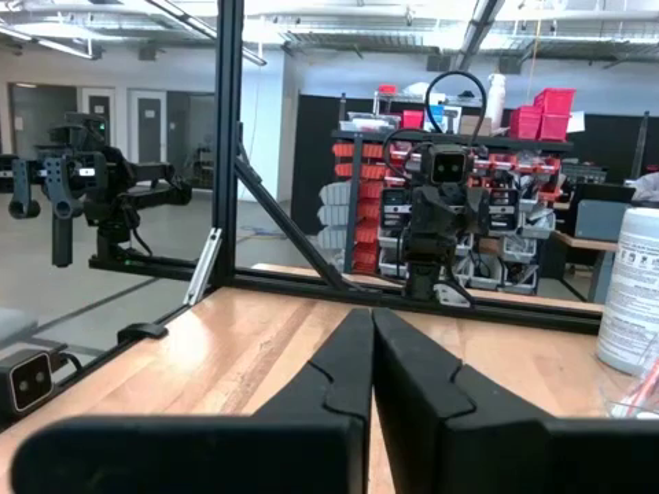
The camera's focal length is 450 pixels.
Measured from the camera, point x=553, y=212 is 7.3 ft away.
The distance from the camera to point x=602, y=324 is 2.0 ft.
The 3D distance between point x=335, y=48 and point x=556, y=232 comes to 11.3 ft.
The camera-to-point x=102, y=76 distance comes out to 16.2 ft.
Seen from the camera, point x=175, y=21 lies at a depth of 15.6 ft.
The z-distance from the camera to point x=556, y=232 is 7.4 ft.
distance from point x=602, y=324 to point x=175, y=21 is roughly 17.3 ft
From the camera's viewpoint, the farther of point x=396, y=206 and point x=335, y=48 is point x=335, y=48.
